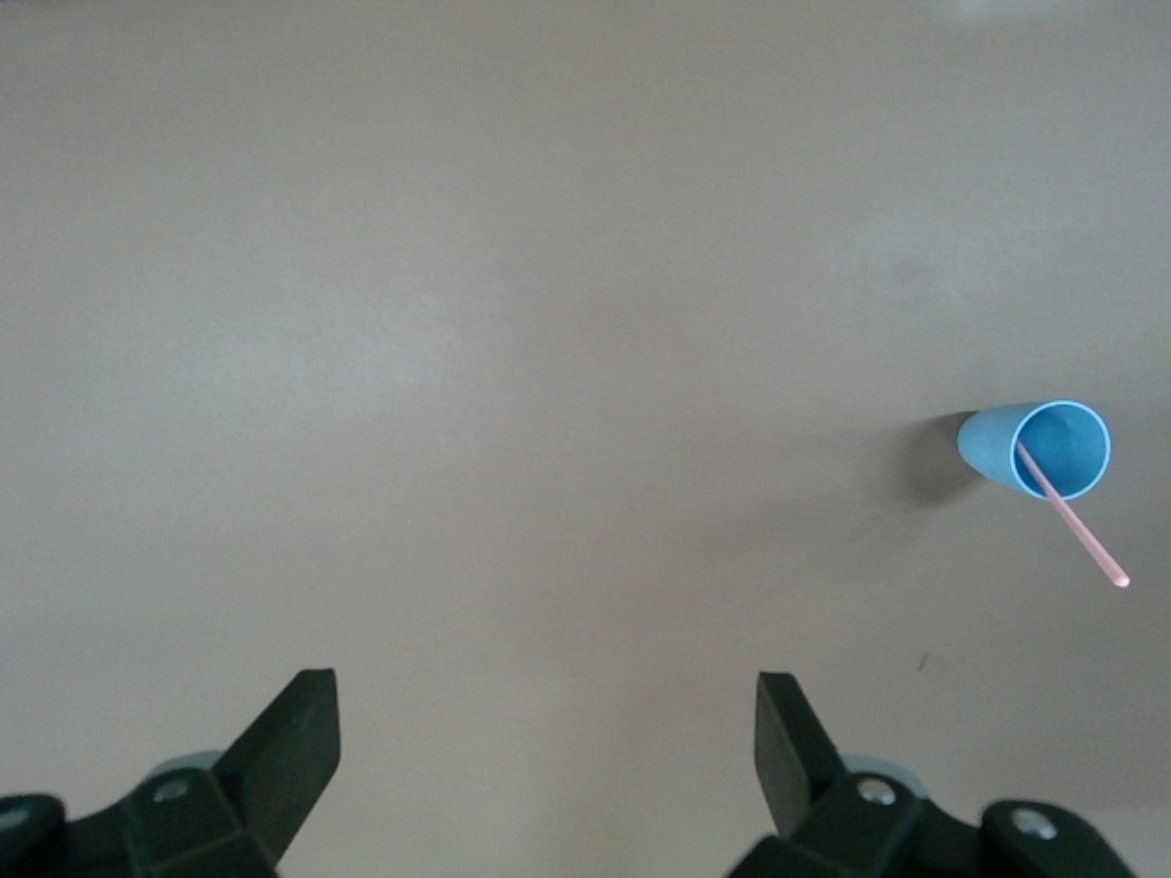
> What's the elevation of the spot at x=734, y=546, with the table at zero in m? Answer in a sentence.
Relative to the table, the height of the spot at x=734, y=546 is 0.000 meters.
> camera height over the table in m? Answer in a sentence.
The camera is 0.634 meters above the table.
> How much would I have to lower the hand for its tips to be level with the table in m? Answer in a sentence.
To bring its tips level with the table, the hand must descend 0.477 meters.
